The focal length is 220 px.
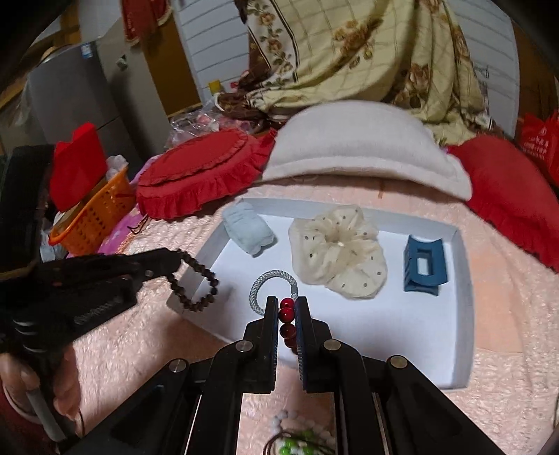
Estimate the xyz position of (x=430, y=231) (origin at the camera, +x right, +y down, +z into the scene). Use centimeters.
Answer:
(20.3, -2.3, 24.3)

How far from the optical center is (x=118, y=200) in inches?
18.65

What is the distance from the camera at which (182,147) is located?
44.9 cm

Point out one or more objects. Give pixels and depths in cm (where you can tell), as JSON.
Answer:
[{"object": "silver-grey ring bracelet", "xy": [273, 291]}, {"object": "pale blue scrunchie", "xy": [248, 233], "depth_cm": 27.9}, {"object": "red bead bracelet", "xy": [287, 315]}, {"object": "white tray", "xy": [463, 315]}, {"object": "cream dotted scrunchie", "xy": [339, 252], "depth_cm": 23.2}]

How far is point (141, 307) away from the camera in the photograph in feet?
0.889

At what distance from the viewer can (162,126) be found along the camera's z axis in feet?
3.927

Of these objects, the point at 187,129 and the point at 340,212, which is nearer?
the point at 340,212

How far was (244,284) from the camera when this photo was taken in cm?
26.6

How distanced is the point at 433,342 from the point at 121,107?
201.3 cm

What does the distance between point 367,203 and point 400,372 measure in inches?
12.18

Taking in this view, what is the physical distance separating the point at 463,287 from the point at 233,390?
10.30 inches

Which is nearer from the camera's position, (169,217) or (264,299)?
(264,299)

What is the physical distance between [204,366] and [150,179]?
47.7 centimetres

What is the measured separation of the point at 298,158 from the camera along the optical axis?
0.358 m

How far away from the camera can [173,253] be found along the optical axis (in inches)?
6.53

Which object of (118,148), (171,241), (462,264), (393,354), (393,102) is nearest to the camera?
(393,354)

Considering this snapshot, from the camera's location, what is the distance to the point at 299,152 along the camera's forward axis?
1.163ft

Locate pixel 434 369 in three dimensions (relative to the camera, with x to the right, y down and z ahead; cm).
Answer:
(15.2, 12.0, 14.9)
